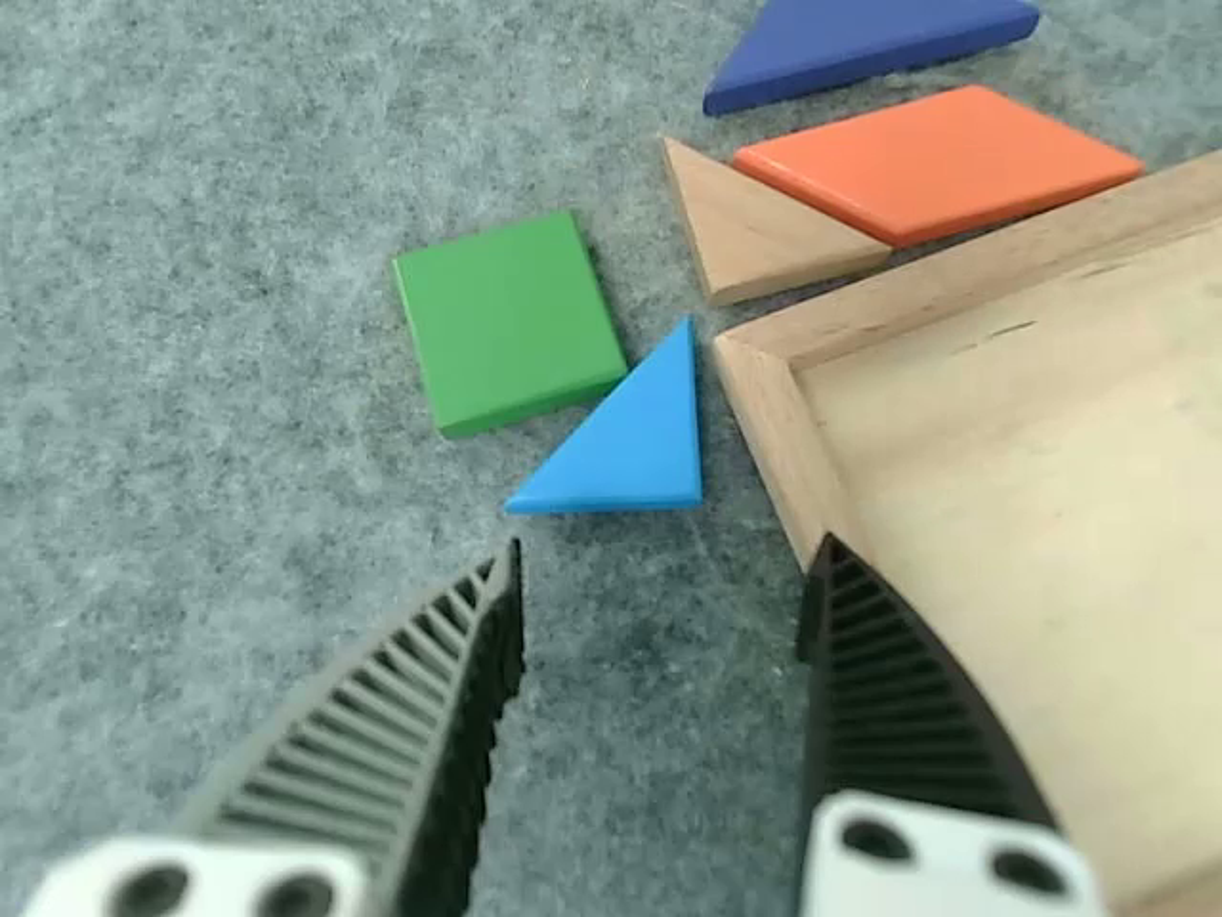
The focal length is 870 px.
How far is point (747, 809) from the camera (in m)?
0.133
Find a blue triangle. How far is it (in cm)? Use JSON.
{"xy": [627, 449], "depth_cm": 13.1}
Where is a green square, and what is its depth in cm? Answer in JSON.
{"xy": [506, 319], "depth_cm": 14.1}
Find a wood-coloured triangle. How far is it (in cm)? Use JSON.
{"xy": [755, 239], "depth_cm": 14.8}
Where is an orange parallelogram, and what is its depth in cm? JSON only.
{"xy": [936, 163], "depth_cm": 15.3}
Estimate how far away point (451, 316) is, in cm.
14.1
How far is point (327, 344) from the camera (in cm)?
14.5
